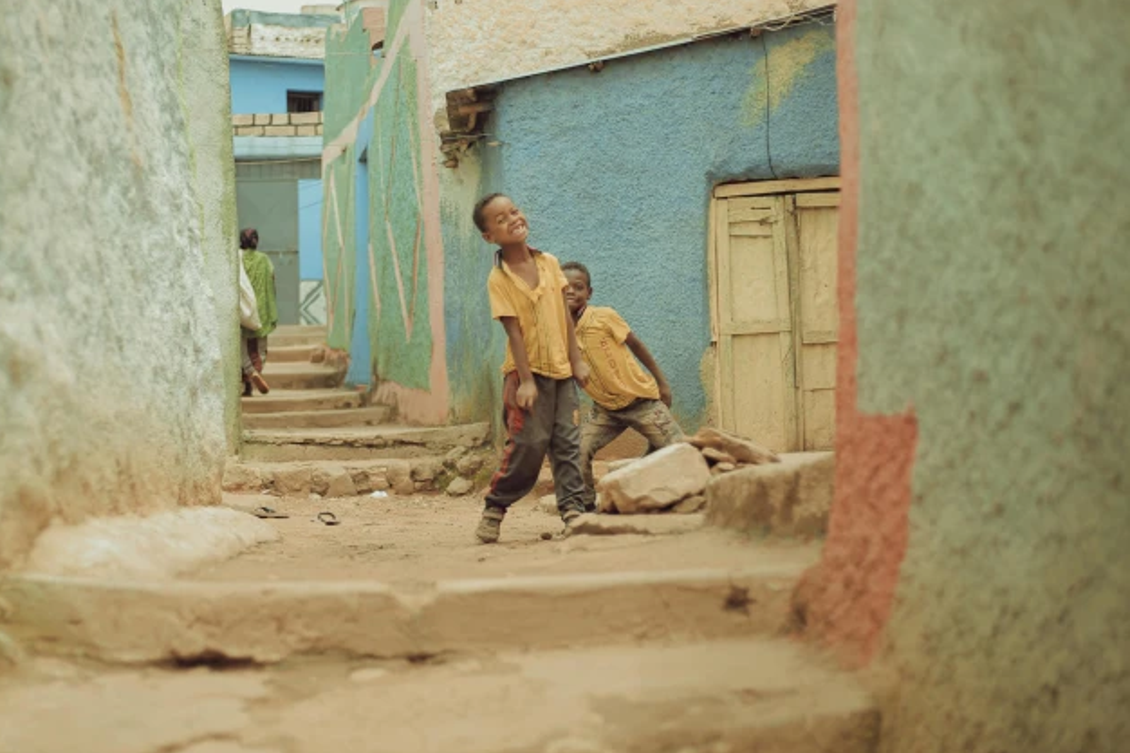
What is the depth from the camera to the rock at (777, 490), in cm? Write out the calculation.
Edges: (705, 493), (833, 493)
Real span across the view ≈ 31.6 cm
Span in the image = 833 − 705 = 128 px
Focal length ≈ 1200 px
Distance from the camera = focal length × real span / span in the image = 1200 × 31.6 / 128 = 296.2 cm
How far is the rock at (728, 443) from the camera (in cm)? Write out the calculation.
Edges: (694, 435), (777, 462)
Real span across the view ≈ 34.0 cm
Span in the image = √((777 − 694)² + (462 − 435)²) = 87 px
Distance from the camera = focal length × real span / span in the image = 1200 × 34.0 / 87 = 469.0 cm
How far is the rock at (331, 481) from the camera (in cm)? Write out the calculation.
Edges: (311, 487), (357, 487)
Real span across the view ≈ 29.4 cm
Span in the image = 357 − 311 = 46 px
Distance from the camera = focal length × real span / span in the image = 1200 × 29.4 / 46 = 767.0 cm
